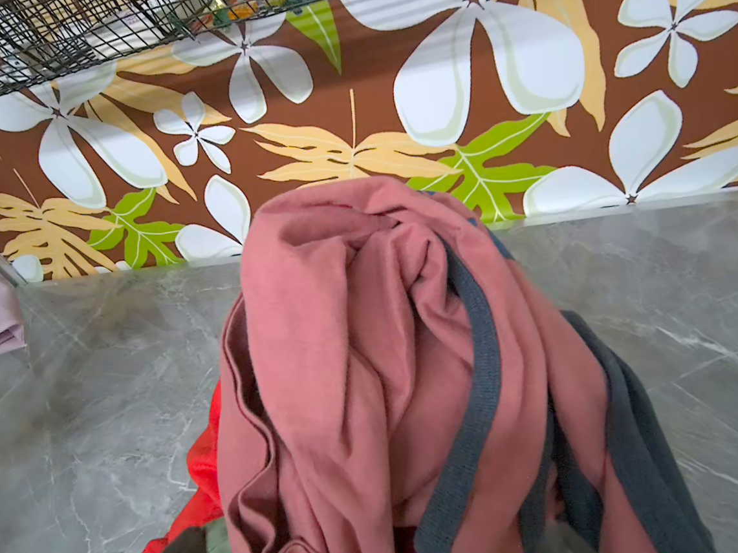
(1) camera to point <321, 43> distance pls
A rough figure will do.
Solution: The depth is 45 centimeters.
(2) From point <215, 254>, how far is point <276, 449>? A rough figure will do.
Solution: About 52 centimeters, straight-line.
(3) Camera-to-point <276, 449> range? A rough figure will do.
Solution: Close to 21 centimeters.
